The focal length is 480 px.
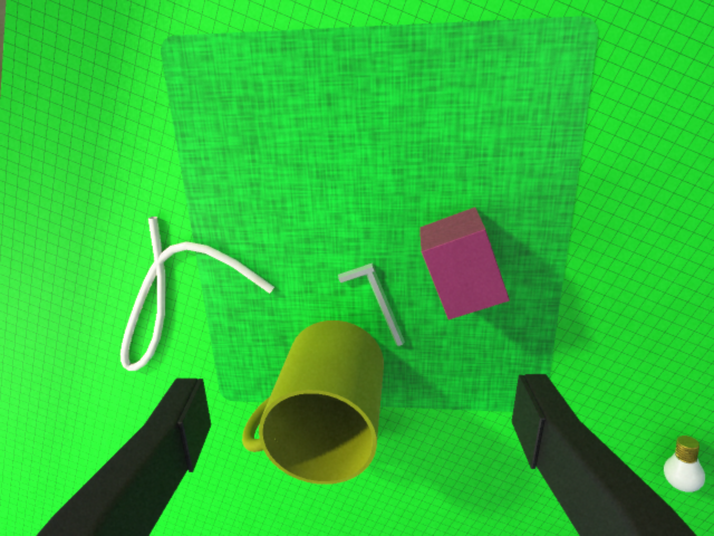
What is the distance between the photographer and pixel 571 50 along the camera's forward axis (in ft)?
1.075

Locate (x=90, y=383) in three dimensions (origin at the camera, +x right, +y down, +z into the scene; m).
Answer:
(-0.269, 0.117, 0.485)

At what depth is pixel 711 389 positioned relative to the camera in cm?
41.6

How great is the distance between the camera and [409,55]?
33.9cm

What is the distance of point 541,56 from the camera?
331mm

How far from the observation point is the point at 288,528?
537 mm

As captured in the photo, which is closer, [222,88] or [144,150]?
[222,88]

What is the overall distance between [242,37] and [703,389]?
475 millimetres

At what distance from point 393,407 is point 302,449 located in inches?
4.07

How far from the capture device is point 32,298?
453 mm

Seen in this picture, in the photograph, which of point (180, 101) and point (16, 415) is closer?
point (180, 101)

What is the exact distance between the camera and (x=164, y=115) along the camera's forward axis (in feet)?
1.226

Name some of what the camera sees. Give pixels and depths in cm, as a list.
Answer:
- hex key (378, 295): 40.5 cm
- bulb (685, 466): 42.1 cm
- block (462, 264): 33.5 cm
- mug (320, 421): 42.8 cm

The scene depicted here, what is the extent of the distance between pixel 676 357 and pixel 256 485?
16.77 inches

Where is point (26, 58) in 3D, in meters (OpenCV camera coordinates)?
(-0.254, -0.160, 0.368)

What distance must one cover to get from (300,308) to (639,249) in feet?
0.922

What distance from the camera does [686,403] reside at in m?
0.424

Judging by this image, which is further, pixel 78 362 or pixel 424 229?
pixel 78 362
